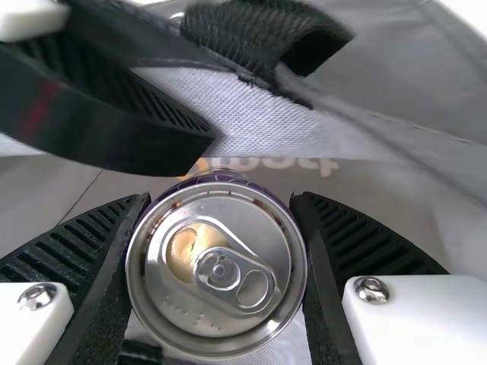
how far away is the can at (179, 304) from the camera in this shot
Answer: Around 92 millimetres.
The can at (179, 304) — how wide is it in reality?
Answer: The can at (179, 304): about 55 millimetres.
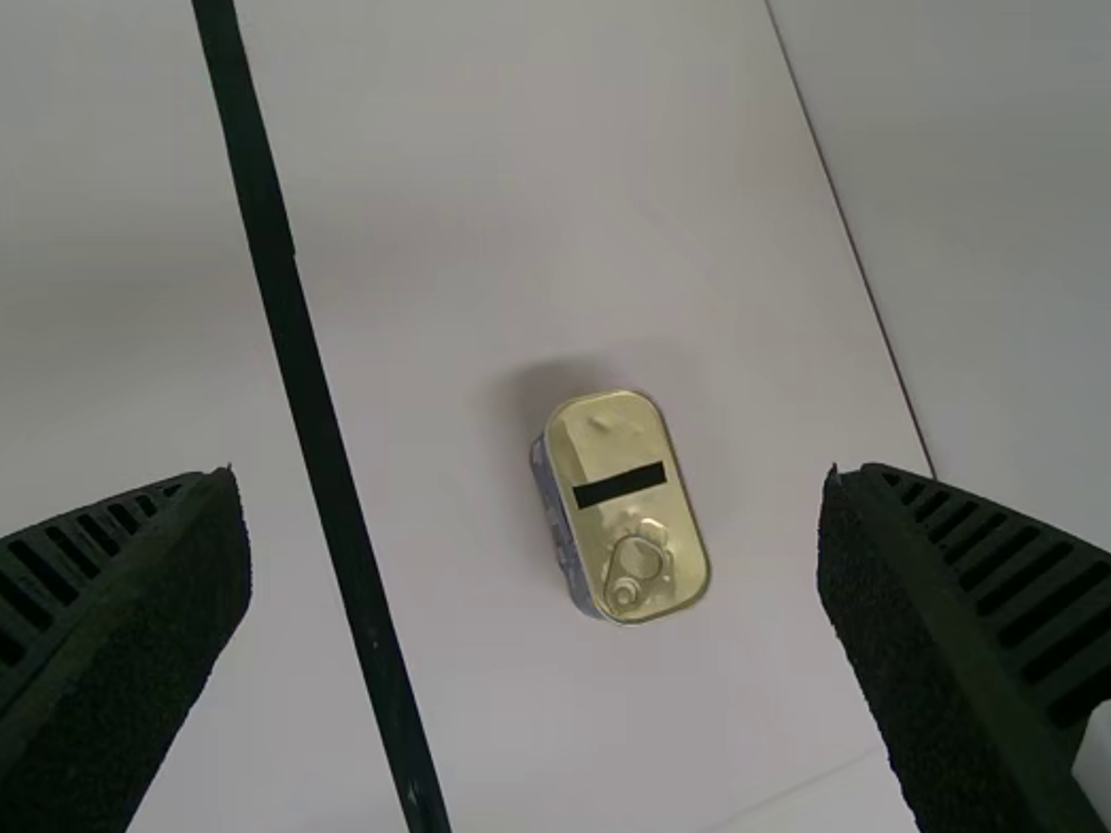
how far away is the tin at (631, 502) from the camera in this shot
Answer: Around 365 millimetres.
The tin at (631, 502) — how wide is it in reality?
Answer: The tin at (631, 502): about 61 millimetres.
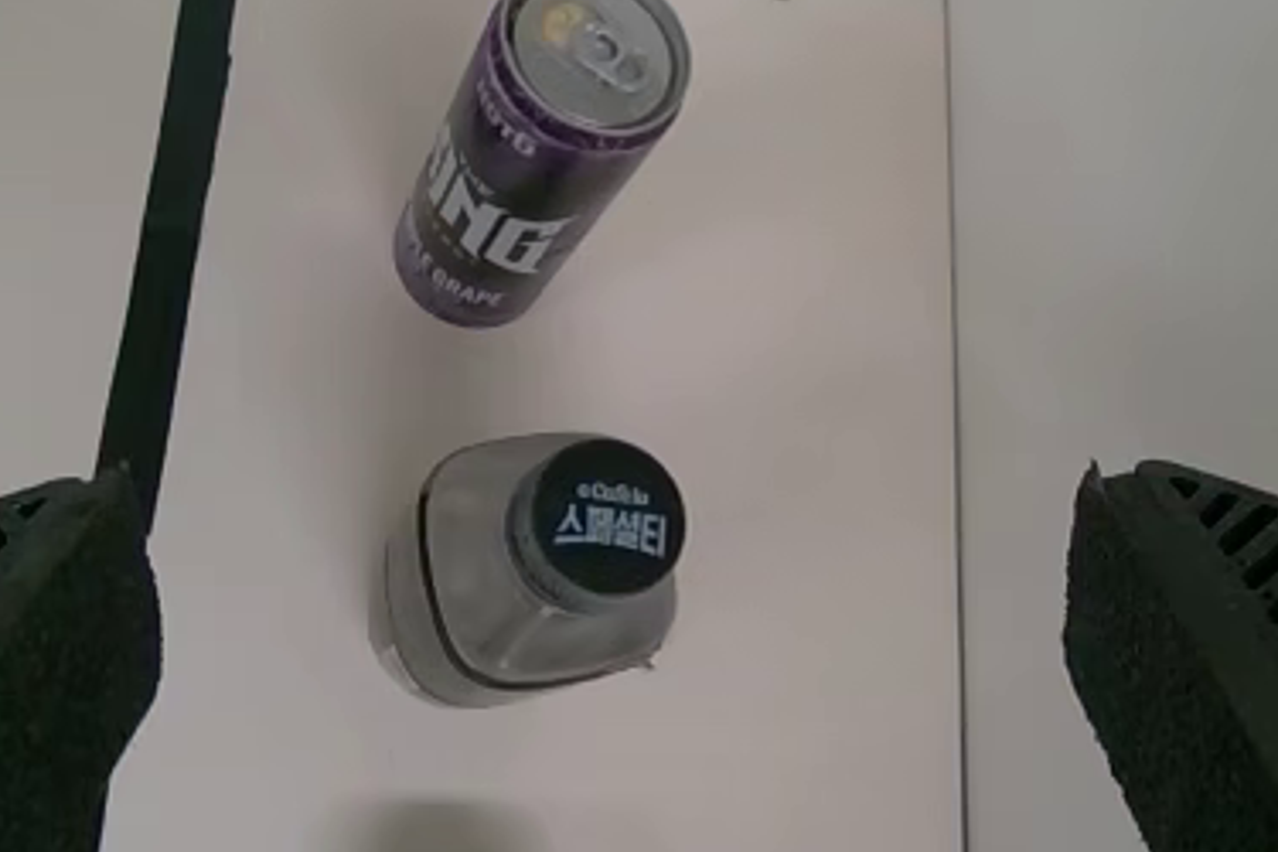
how far away is the bottle at (536, 577) from the camera in this shot
Answer: Around 314 millimetres.
The bottle at (536, 577) — how wide is it in reality?
Answer: The bottle at (536, 577): about 66 millimetres.
